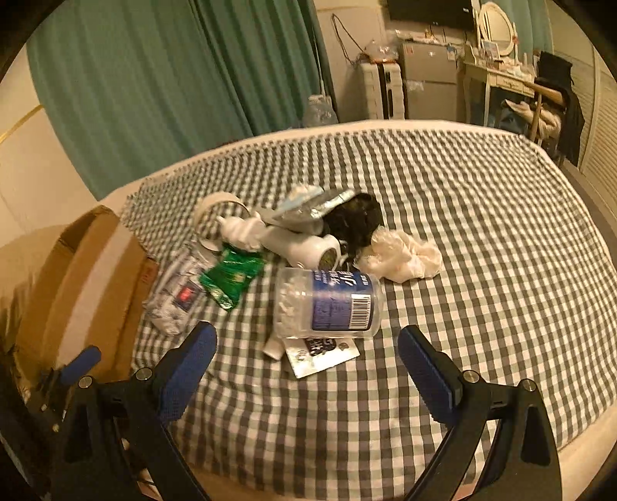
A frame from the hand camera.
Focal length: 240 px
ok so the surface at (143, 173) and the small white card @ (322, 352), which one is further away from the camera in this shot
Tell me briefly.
It would be the surface at (143, 173).

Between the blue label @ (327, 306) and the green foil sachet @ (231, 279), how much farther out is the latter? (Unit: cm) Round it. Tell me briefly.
9 cm, approximately.

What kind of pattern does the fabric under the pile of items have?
It has a small black-and-white checked pattern.

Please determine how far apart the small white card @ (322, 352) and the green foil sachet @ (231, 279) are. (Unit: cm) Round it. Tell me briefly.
~14 cm

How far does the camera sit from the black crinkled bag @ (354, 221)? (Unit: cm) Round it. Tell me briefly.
Around 25 cm.

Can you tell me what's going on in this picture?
A gripper is poised over a cloth-covered surface holding a clear container, crumpled wrappers and other small items, with a cardboard box to the left and a furnished room behind.

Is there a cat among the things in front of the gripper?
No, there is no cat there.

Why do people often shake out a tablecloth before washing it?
To get rid of crumbs

